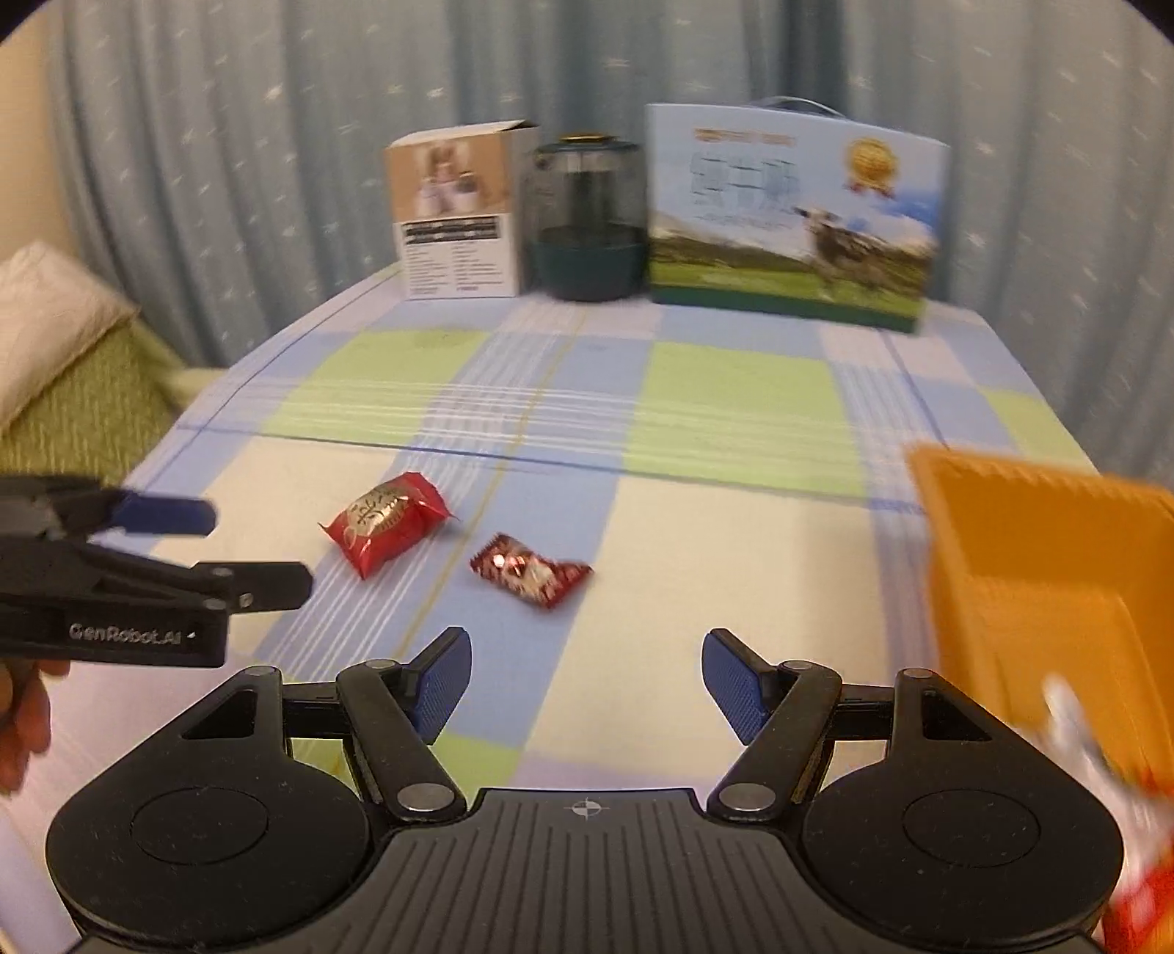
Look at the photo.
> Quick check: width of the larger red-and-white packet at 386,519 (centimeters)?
Close to 3.7 centimeters.
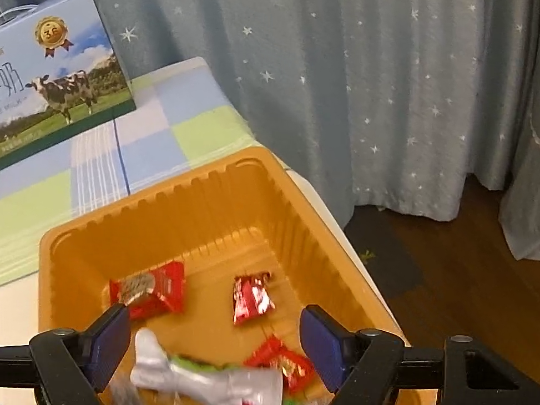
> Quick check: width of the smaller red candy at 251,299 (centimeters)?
Close to 2.7 centimeters.
